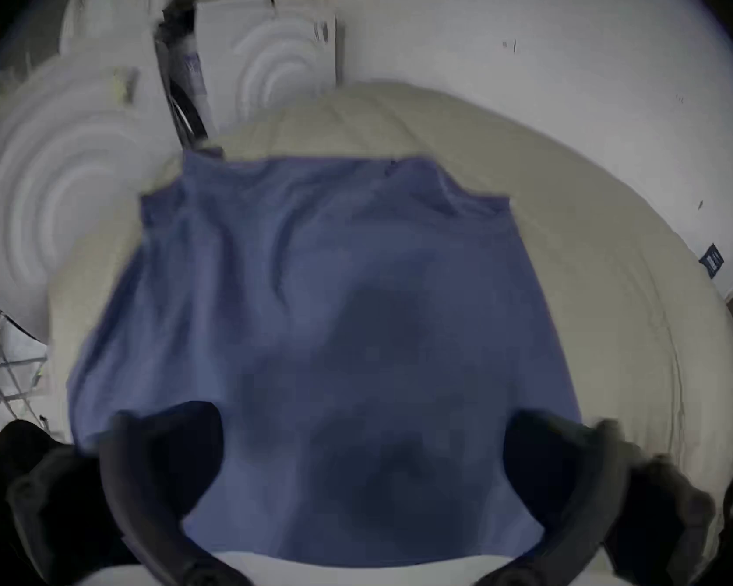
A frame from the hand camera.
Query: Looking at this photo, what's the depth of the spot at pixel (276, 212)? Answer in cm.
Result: Measured from the camera, the spot at pixel (276, 212) is 20.3 centimeters away.
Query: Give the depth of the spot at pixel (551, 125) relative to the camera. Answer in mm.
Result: The estimated depth of the spot at pixel (551, 125) from the camera is 558 millimeters.
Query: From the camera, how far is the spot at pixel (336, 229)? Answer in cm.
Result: The spot at pixel (336, 229) is at a depth of 19.3 centimeters.
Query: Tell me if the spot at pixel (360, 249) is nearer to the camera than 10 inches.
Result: Yep.
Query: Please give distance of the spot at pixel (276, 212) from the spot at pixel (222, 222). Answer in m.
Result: The distance separating the spot at pixel (276, 212) and the spot at pixel (222, 222) is roughly 0.052 meters.
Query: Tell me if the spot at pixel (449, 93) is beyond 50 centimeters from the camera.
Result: Yep.
